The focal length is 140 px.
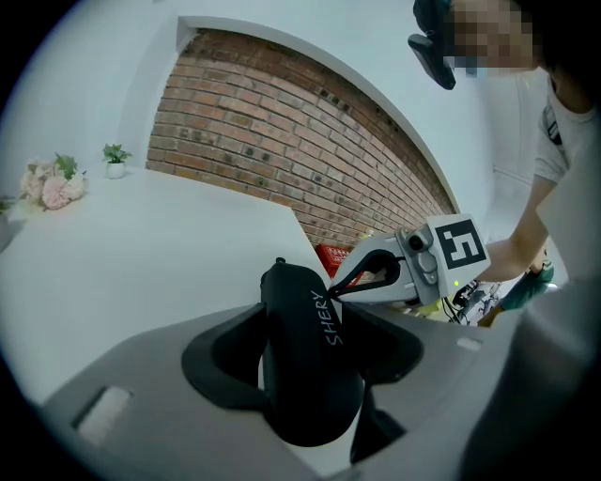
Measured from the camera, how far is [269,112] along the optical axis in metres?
0.498

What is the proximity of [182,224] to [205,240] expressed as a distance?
0.205ft

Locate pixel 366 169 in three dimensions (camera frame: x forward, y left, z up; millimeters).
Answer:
(771, -386, 404)

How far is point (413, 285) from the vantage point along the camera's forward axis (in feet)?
0.459

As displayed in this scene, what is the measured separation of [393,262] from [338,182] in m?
0.698

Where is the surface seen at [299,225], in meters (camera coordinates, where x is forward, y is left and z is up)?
(0.411, 0.012, 0.029)

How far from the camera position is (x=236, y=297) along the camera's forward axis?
0.478 ft

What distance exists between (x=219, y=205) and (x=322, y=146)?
583mm

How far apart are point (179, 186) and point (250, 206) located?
0.722 ft

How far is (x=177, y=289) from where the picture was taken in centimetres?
11.5

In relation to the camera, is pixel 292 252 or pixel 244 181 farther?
pixel 244 181

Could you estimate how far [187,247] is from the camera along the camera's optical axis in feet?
0.554

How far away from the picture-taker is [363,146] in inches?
27.21

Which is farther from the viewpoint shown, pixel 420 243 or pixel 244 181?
pixel 244 181

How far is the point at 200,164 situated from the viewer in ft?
1.712

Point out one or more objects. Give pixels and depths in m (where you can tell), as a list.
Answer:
- small potted plant (115, 159)
- brick wall (309, 159): 0.659 m

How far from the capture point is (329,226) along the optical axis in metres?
0.898

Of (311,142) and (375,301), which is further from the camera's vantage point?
(311,142)
